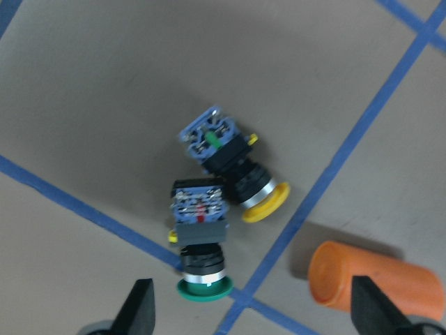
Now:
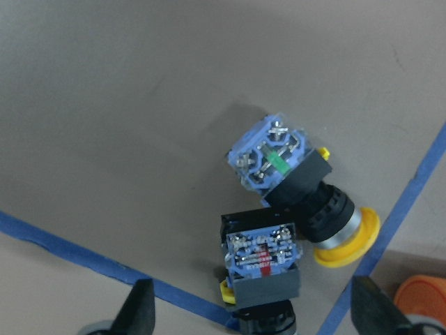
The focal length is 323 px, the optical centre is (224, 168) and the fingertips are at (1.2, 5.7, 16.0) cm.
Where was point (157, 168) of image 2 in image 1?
[128, 139]
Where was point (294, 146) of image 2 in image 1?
[226, 129]
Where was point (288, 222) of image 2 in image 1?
[219, 184]
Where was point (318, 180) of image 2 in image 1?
[243, 155]
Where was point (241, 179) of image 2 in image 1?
[185, 150]
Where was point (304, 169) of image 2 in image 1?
[231, 146]
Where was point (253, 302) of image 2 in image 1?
[190, 242]
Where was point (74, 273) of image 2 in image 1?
[60, 212]
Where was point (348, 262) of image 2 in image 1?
[262, 217]
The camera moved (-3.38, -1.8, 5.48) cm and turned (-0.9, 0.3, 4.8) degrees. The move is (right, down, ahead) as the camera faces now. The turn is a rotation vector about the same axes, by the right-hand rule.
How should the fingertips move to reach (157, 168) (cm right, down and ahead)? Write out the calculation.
Same point in image 1: (128, 139)
Lens distortion: small
Without the rotation = (128, 139) rotated by (0.9, -0.3, -4.8) degrees = (124, 142)
Disparity in x = 124 - 157 = -33 px
Pixels from centre = 124 - 224 = -100 px
Depth = (focal length * move right - pixels from centre * move ahead) / disparity = (323 * (-3.38) - (-100) * 5.48) / (-33) = (-1091.74 - (-548)) / (-33) = -543.74 / (-33) = 16.5 cm
Right of the camera = (x - centre x) * depth / focal length = (157 - 224) * 16.5 / 323 = -3.4 cm
Down from the camera = (y - centre y) * depth / focal length = (168 - 168) * 16.5 / 323 = 0.0 cm
From the fingertips = (right, down, depth) - fingertips = (-3.4, 0.0, 16.5) - (1.2, 5.7, 16.0) = (-4.6, -5.7, 0.5) cm
Would the fingertips close on that exact spot? no
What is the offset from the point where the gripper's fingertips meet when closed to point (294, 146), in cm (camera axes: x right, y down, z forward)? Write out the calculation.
Same point in image 1: (226, 129)
Lens distortion: small
Without the rotation = (226, 129) rotated by (0.9, -0.3, -4.8) degrees = (221, 124)
Disparity in x = 221 - 294 = -73 px
Pixels from centre = 221 - 224 = -3 px
Depth = (focal length * move right - pixels from centre * move ahead) / disparity = (323 * (-3.38) - (-3) * 5.48) / (-73) = (-1091.74 - (-16.44)) / (-73) = -1075.3 / (-73) = 14.7 cm
Right of the camera = (x - centre x) * depth / focal length = (294 - 224) * 14.7 / 323 = 3.2 cm
Down from the camera = (y - centre y) * depth / focal length = (146 - 168) * 14.7 / 323 = -1.0 cm
From the fingertips = (right, down, depth) - fingertips = (3.2, -1.0, 14.7) - (1.2, 5.7, 16.0) = (2.0, -6.7, -1.3) cm
Would the fingertips close on that exact spot? no
